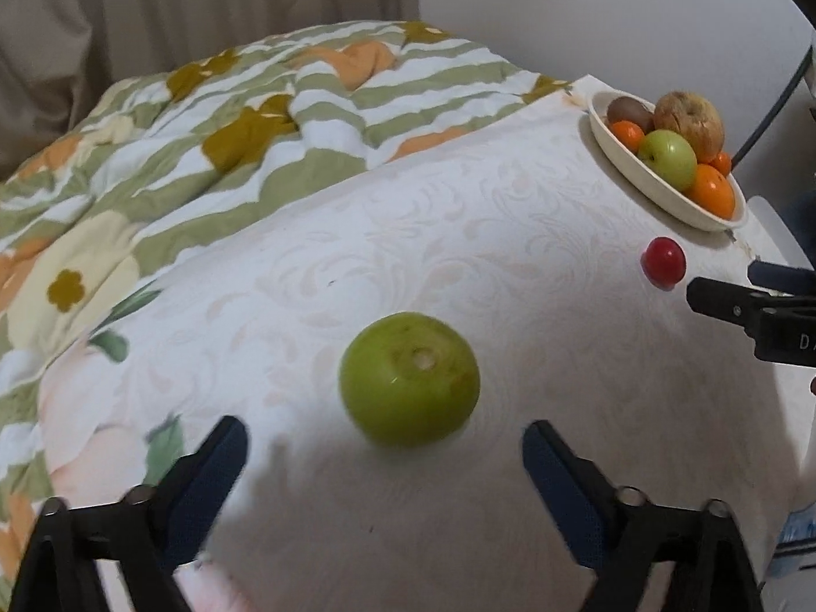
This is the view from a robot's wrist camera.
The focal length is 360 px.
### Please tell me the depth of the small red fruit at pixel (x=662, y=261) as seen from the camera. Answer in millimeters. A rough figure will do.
179 mm

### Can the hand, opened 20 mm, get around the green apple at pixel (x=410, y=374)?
no

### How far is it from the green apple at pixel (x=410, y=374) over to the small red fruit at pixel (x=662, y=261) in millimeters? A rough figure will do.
190 mm

